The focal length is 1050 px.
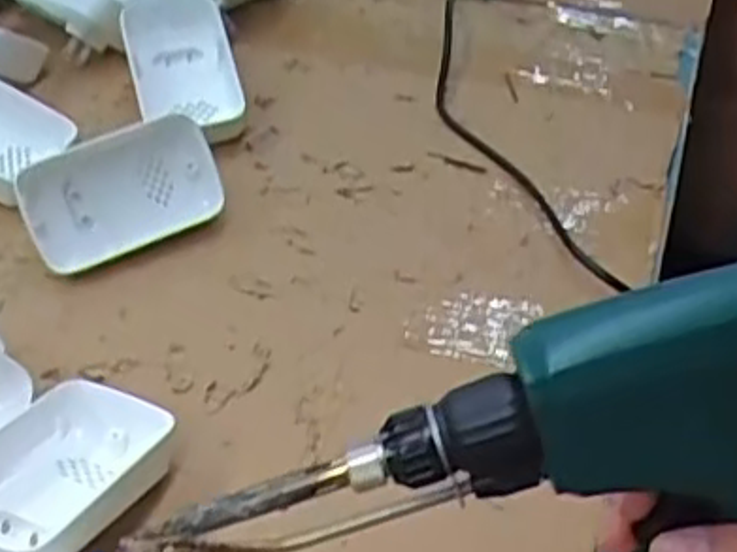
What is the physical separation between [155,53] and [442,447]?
0.441m

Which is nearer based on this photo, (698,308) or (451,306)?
(698,308)

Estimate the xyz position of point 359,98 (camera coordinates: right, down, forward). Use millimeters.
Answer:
(-5, -102, 604)

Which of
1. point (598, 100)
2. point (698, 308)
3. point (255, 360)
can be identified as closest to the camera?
point (698, 308)

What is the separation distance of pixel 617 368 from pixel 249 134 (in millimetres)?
397

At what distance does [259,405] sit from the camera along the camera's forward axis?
0.469m

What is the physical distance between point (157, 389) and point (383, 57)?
0.968ft

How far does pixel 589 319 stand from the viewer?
24.7cm

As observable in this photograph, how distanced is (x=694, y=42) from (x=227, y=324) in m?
0.446

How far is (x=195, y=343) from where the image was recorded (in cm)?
49.1

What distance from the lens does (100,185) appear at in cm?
54.4

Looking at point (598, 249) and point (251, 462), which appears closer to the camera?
point (251, 462)

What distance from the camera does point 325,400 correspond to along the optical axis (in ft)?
1.541

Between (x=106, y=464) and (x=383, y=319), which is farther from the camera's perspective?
(x=383, y=319)

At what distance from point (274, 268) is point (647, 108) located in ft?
0.883

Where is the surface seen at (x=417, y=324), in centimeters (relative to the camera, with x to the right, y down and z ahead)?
(2.4, 2.3, 50.0)

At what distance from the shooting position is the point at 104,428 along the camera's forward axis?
45.1 centimetres

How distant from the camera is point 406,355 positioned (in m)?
0.489

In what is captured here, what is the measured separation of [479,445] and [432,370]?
23.5 cm

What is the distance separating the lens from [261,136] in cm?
60.3

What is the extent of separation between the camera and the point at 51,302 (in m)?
0.519

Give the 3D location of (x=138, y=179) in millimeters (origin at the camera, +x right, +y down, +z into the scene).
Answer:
(-119, -50, 551)

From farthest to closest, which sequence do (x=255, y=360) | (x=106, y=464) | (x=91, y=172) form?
(x=91, y=172)
(x=255, y=360)
(x=106, y=464)
